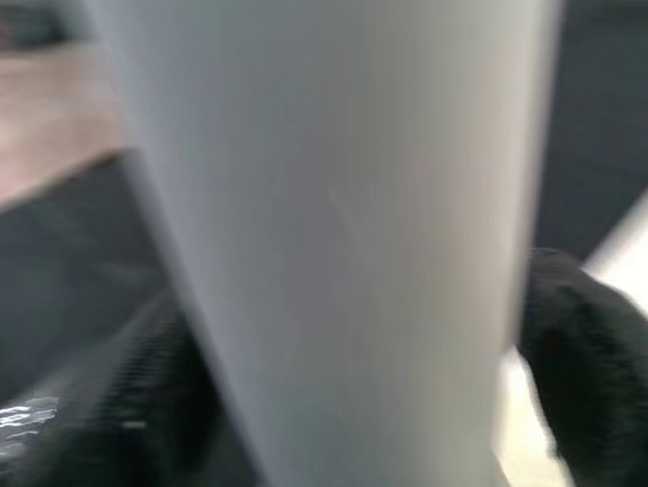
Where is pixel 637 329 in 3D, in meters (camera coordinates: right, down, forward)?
(0.043, 0.012, 0.064)

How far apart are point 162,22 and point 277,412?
0.155 ft

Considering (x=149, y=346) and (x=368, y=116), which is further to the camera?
(x=149, y=346)

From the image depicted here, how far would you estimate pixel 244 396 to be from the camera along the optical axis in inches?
2.59

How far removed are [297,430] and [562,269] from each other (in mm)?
48

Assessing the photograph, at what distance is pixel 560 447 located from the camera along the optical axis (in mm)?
72

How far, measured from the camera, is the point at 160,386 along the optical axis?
0.062 m

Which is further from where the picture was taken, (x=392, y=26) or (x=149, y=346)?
(x=149, y=346)

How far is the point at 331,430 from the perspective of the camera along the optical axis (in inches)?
2.39

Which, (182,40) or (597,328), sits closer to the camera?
(182,40)

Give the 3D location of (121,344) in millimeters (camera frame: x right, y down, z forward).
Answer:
(-28, 14, 68)

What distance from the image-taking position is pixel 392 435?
0.198 ft

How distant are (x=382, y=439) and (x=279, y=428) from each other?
0.014 metres

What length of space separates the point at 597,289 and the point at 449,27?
0.163 feet

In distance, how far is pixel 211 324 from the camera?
0.204ft

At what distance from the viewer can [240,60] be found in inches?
1.75

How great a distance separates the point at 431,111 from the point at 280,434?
0.150ft

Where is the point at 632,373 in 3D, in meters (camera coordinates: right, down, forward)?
(0.039, 0.016, 0.060)

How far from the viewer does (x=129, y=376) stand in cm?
6.3

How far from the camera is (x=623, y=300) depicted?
70 millimetres

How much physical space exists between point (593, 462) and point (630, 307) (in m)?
0.022
